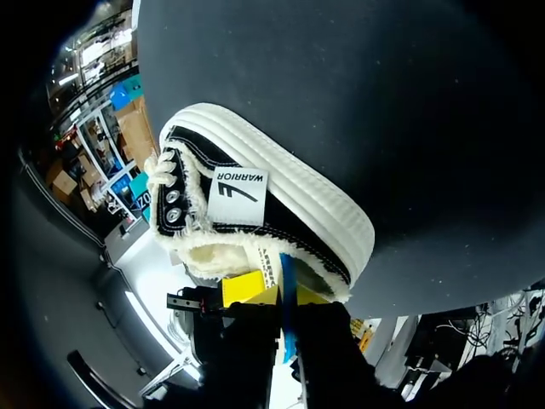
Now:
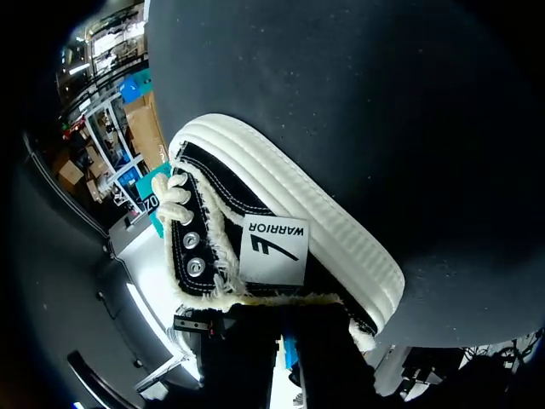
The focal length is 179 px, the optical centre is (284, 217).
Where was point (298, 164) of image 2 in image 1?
[263, 131]
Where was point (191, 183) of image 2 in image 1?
[176, 156]
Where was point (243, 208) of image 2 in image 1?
[216, 165]
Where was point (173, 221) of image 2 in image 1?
[160, 185]
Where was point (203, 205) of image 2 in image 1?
[185, 169]
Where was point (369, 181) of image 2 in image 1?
[316, 128]
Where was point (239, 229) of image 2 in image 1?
[210, 180]
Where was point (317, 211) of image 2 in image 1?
[279, 164]
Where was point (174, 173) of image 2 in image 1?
[164, 151]
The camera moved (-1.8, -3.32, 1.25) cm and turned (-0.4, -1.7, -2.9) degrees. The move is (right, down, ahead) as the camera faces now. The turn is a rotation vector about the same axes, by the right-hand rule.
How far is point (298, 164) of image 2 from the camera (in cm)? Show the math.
Match in image 1: (263, 131)
Lens distortion: too large to triangulate
Estimated depth: about 11.2 cm
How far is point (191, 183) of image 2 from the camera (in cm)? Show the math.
Match in image 1: (176, 156)
Lens distortion: too large to triangulate
Estimated depth: about 11.9 cm
